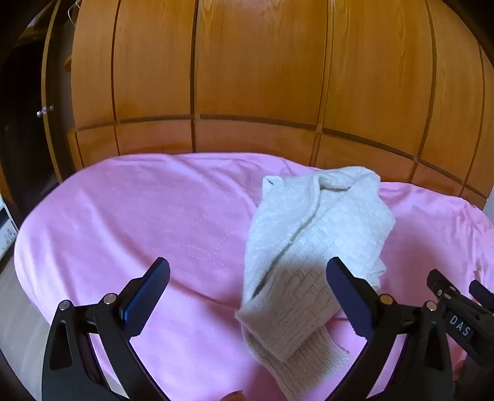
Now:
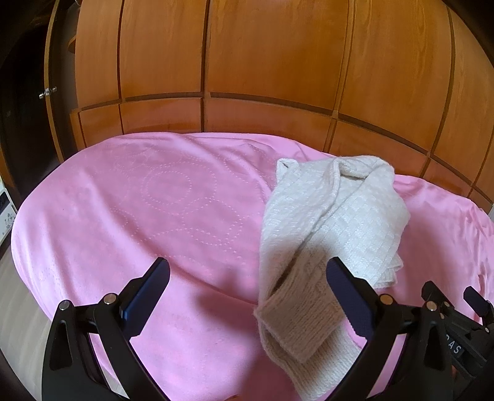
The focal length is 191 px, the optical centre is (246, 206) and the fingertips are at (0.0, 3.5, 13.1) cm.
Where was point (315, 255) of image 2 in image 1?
[292, 264]
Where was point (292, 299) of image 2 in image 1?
[270, 304]
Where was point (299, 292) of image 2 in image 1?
[277, 298]
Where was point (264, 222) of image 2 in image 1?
[249, 237]
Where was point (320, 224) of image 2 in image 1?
[299, 235]
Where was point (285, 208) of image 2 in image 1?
[268, 223]
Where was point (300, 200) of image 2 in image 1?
[283, 215]
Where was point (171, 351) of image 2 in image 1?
[165, 352]
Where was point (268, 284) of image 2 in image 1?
[249, 291]
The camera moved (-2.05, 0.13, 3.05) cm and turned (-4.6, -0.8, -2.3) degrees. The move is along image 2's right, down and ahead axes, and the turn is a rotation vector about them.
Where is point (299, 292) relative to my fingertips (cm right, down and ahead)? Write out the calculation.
Match in image 1: (277, 298)
Lens distortion: too large to triangulate
Estimated depth ≈ 18.3 cm
Right of the camera ≈ 5.6 cm
Down from the camera ≈ 9.3 cm
Offset = (right, down, depth) − fingertips = (5.6, 9.3, 18.3) − (0.0, 3.5, 13.1) = (5.6, 5.8, 5.2) cm
Between the fingers? no
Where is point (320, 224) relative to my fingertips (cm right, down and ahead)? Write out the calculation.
Match in image 1: (299, 235)
Lens distortion: too large to triangulate
Estimated depth ≈ 25.2 cm
Right of the camera ≈ 10.4 cm
Down from the camera ≈ 2.5 cm
Offset = (right, down, depth) − fingertips = (10.4, 2.5, 25.2) − (0.0, 3.5, 13.1) = (10.4, -1.0, 12.1) cm
Between the fingers? no
